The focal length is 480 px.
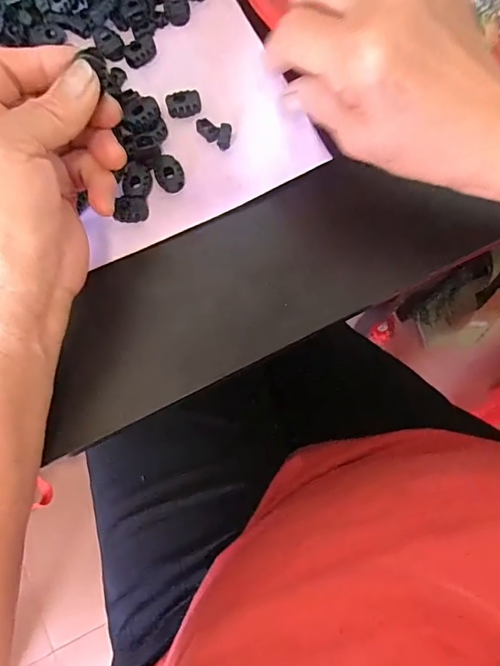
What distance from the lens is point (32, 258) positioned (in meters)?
0.203

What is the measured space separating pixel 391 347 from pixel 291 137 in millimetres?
798

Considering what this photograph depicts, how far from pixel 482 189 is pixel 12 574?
29.6cm

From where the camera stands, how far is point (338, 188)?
29.4 centimetres

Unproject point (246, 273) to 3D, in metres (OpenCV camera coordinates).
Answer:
(-0.002, -0.036, 0.295)

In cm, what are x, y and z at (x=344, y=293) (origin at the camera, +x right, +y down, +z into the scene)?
(5.7, -2.4, 29.3)

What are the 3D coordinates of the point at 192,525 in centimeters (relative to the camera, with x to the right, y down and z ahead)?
(-4.5, 14.8, 37.3)

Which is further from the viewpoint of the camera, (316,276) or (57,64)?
(316,276)

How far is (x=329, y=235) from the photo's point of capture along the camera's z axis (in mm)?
297

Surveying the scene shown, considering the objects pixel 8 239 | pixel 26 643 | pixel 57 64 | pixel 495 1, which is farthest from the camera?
pixel 26 643

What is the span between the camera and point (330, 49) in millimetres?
203

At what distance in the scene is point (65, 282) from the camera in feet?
0.736

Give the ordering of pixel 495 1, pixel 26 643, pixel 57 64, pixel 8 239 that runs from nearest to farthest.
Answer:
pixel 8 239
pixel 57 64
pixel 495 1
pixel 26 643

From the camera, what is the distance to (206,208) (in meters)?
0.295

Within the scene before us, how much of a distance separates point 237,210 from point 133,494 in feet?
0.728

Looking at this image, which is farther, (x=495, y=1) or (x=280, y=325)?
(x=495, y=1)

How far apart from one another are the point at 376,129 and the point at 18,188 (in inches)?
6.13

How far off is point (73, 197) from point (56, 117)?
2.10 inches

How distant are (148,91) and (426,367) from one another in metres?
0.859

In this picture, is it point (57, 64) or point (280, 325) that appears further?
point (280, 325)

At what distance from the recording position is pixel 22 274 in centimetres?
20.1

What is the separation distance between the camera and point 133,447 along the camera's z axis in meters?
0.368

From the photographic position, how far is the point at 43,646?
894 millimetres
